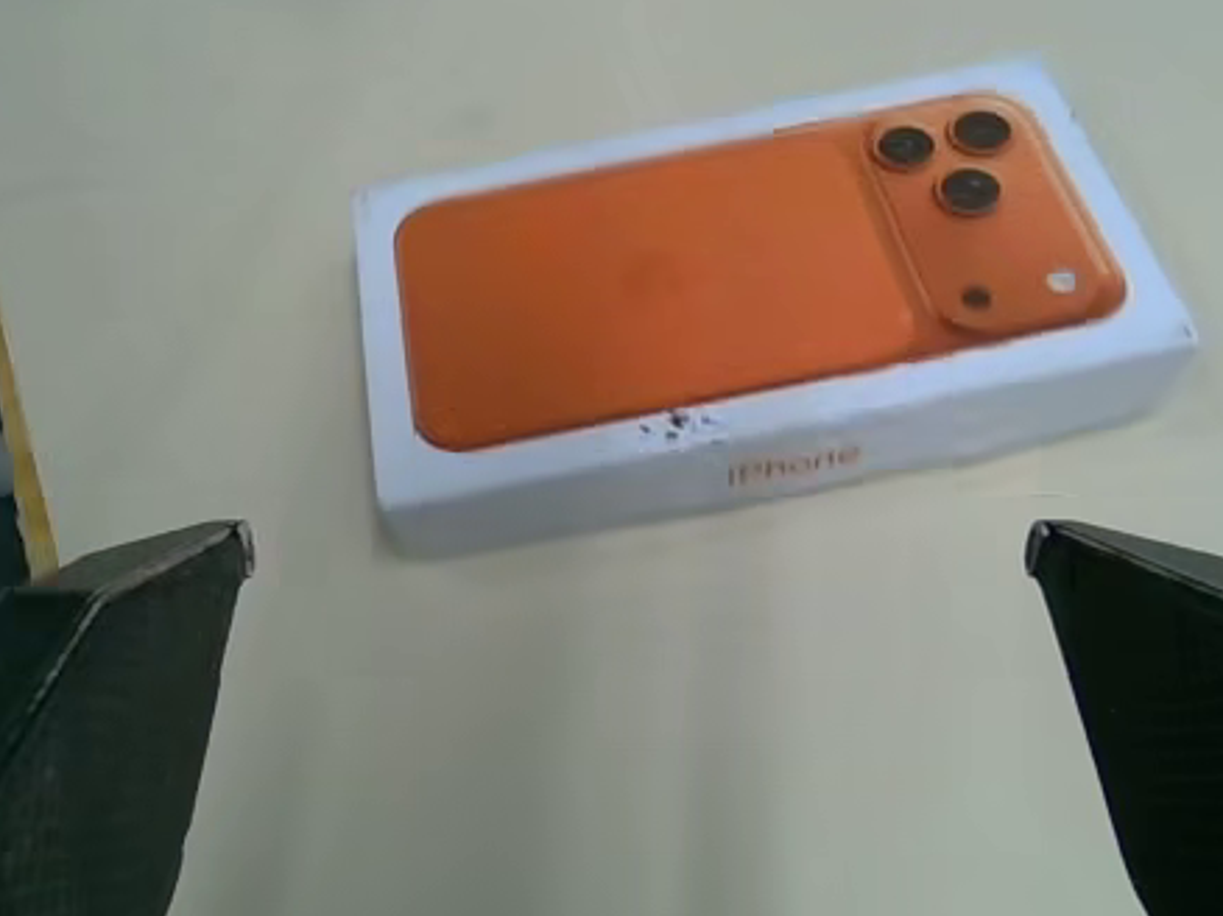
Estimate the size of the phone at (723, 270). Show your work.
Physical size ≈ 14.7 cm
Edges: (406, 336), (1079, 198)
Size in the image = sqrt((1079 - 406)^2 + (336 - 198)^2) = 687 px
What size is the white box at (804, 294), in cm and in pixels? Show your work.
Physical size ≈ 16.5 cm
Edges: (366, 381), (1139, 229)
Size in the image = sqrt((1139 - 366)^2 + (381 - 229)^2) = 788 px
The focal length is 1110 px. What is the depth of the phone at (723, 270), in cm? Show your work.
Depth = focal length * physical size / size in the image = 1110 * 14.7 / 687 = 23.8 cm
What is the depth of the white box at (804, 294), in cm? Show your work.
Depth = focal length * physical size / size in the image = 1110 * 16.5 / 788 = 23.2 cm
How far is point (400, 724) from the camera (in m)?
0.220
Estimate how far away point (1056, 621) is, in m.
0.100
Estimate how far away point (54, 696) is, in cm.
6.5
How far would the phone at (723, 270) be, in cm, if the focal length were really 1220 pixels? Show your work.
Depth = focal length * physical size / size in the image = 1220 * 14.7 / 687 = 26.1 cm
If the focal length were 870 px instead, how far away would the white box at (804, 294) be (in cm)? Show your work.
Depth = focal length * physical size / size in the image = 870 * 16.5 / 788 = 18.2 cm
